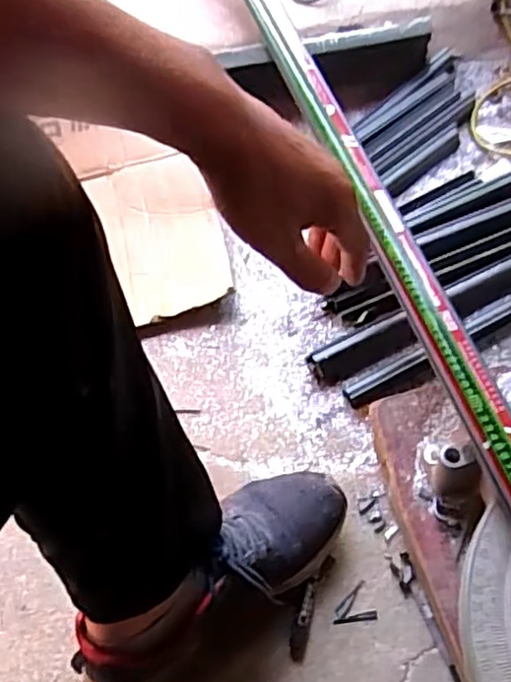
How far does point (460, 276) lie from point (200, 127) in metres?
0.532

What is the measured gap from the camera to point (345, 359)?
78.0cm

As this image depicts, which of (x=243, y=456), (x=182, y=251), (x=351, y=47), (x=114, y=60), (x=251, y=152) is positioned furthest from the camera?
(x=351, y=47)

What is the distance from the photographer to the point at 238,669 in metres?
0.628

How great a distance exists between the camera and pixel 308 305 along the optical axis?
83.8 cm

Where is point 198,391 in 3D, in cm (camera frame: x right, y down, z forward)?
(-6.3, 6.0, 80.1)

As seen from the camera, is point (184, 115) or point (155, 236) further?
point (155, 236)

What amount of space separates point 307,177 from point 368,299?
17.06 inches

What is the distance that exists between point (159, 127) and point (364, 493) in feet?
1.520

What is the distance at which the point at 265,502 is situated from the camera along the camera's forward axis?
655 mm

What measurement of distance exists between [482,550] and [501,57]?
820 mm

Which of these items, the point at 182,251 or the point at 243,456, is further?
the point at 182,251

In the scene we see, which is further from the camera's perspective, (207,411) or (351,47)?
(351,47)

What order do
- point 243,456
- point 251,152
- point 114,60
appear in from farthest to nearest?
point 243,456 → point 251,152 → point 114,60

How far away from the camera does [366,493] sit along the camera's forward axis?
698mm

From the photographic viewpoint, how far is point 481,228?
0.834 metres

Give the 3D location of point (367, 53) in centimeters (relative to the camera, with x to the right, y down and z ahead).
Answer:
(17.4, -43.5, 99.3)

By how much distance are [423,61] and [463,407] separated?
0.637m

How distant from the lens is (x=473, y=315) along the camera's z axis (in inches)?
31.44

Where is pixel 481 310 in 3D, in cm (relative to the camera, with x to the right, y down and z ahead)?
(28.5, -3.8, 79.9)

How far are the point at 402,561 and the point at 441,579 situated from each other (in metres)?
0.048

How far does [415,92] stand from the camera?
99.0 centimetres

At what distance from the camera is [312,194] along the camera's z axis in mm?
403
